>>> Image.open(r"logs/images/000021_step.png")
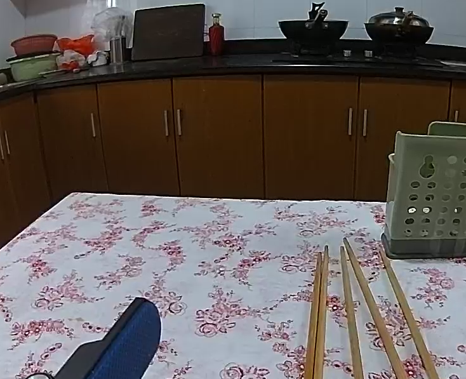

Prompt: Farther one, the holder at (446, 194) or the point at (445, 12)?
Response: The point at (445, 12).

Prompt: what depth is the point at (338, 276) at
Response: 38.2 centimeters.

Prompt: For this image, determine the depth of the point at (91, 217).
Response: 54.6 centimeters.

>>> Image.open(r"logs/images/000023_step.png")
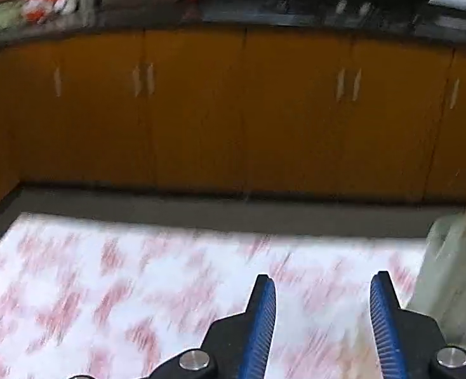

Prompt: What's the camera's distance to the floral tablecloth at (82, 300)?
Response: 38.2 centimeters.

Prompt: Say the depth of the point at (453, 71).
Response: 122.1 centimeters.

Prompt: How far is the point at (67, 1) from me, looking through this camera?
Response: 175.3 centimeters.

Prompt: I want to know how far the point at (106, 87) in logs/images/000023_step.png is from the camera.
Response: 146.4 centimeters.

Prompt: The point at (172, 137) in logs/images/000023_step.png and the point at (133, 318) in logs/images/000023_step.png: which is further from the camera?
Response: The point at (172, 137) in logs/images/000023_step.png.

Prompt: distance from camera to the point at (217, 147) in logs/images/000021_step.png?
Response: 163.4 centimeters.

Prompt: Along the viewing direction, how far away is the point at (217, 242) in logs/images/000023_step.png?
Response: 45.2 centimeters.

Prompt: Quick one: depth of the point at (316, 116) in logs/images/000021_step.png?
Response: 150.5 centimeters.

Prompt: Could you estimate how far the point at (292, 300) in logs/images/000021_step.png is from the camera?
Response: 35.1 centimeters.

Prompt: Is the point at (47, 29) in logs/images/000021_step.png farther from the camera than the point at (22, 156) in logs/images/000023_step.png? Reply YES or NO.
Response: YES.

